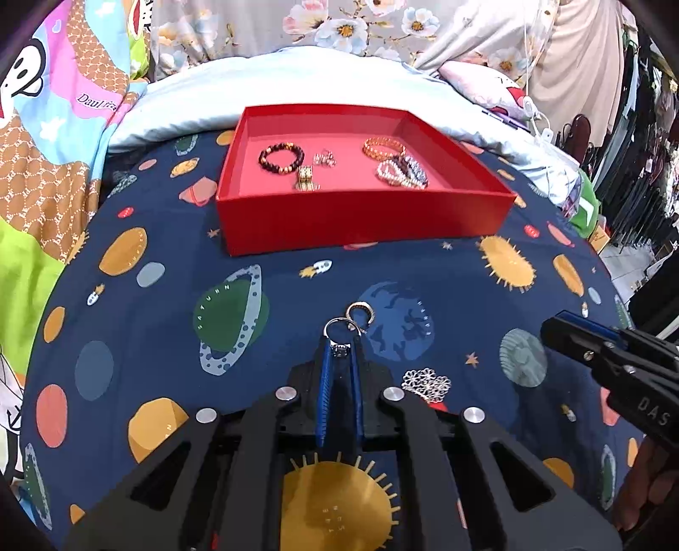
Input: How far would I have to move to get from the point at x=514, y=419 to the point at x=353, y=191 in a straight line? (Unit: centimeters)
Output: About 17.8cm.
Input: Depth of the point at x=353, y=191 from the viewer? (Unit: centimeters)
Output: Roughly 15.3cm from the viewpoint.
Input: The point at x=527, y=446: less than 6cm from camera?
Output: no
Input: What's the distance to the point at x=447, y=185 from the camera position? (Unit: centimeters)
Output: It's 27.7cm away.
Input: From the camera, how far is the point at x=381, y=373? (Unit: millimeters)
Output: Estimated at 93mm.
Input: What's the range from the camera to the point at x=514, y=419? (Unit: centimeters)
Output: Around 11.8cm.
